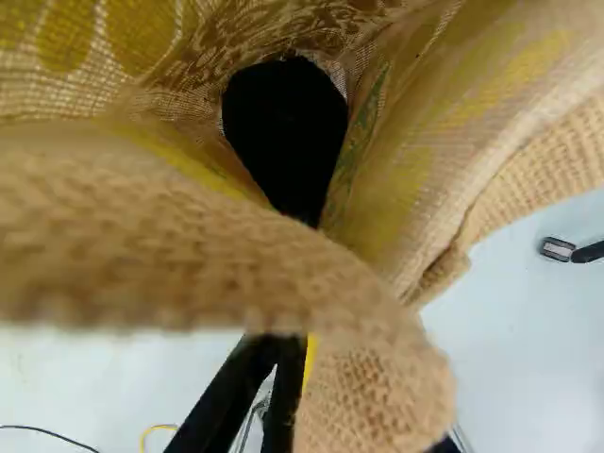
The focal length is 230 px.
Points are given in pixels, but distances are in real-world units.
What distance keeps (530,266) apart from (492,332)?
22.8cm

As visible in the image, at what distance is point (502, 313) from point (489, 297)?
0.073 metres

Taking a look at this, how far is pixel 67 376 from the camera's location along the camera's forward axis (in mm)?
823

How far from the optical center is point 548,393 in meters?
0.735

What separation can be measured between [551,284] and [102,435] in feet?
5.650

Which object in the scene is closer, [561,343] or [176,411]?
[561,343]

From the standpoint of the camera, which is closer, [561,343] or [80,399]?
[561,343]

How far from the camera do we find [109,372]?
803 millimetres

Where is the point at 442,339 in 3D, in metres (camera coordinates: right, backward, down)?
(0.409, -0.700, 0.323)

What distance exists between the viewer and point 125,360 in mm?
784

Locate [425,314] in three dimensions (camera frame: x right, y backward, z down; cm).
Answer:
(34.3, -67.7, 23.8)

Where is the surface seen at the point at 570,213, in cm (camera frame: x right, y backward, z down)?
(69.7, -58.9, -5.8)

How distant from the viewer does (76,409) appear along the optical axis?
860 mm

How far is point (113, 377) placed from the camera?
0.807m

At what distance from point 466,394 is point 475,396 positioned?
0.031 m

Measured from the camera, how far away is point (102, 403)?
0.843m

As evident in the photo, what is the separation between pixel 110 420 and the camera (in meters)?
0.862

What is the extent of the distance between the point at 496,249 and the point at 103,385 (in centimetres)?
141.0

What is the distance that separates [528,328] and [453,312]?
24.7cm

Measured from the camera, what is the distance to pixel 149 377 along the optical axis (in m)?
0.795
